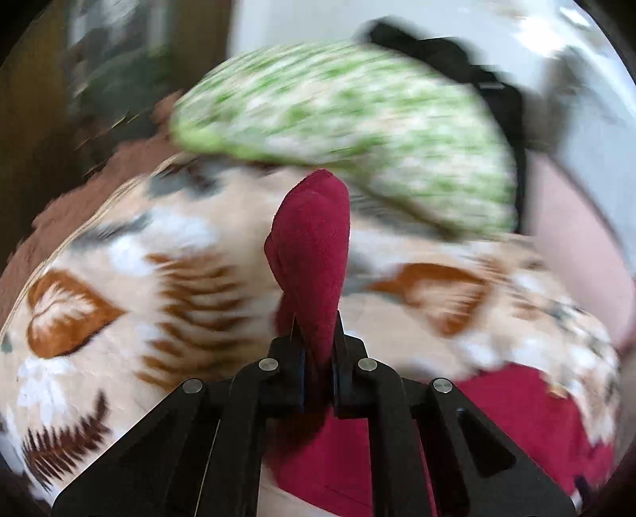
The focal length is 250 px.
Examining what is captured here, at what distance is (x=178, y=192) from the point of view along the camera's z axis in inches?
10.58

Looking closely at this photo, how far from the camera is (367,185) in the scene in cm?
30.8

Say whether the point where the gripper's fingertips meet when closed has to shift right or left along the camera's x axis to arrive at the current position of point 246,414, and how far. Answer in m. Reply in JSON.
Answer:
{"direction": "left", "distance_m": 0.017}

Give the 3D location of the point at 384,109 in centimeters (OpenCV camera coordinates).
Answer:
(7.7, -16.6, 22.6)

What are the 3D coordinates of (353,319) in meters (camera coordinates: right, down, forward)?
(0.037, 0.055, 0.226)

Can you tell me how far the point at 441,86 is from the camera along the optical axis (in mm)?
236

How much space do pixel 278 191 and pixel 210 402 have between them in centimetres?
28.0

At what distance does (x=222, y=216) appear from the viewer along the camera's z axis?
0.263m

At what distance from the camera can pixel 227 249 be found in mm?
238

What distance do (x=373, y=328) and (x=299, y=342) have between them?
0.153 metres

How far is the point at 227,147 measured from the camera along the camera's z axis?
28.4cm

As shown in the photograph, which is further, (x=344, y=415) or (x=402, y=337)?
(x=402, y=337)

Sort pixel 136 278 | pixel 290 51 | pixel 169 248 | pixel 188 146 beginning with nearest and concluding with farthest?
1. pixel 136 278
2. pixel 169 248
3. pixel 290 51
4. pixel 188 146

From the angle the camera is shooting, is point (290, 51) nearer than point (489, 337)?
No

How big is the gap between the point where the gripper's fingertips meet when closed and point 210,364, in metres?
0.097

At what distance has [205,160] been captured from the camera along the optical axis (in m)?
0.307

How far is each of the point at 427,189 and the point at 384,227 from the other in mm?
71

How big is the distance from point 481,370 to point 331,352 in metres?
0.239

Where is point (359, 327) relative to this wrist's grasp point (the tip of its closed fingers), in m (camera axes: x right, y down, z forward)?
(0.041, 0.028, 0.090)

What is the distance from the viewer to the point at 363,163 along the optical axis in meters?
0.273

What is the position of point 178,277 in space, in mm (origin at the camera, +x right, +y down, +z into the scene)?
(-129, 16, 205)

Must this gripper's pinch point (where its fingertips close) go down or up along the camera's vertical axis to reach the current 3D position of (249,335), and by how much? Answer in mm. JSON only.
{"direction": "down", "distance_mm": 26}

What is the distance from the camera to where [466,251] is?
330mm

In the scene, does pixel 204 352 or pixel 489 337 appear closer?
pixel 204 352

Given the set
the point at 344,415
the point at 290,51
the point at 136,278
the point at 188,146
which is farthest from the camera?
the point at 188,146

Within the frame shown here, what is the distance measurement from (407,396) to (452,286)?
0.787 feet
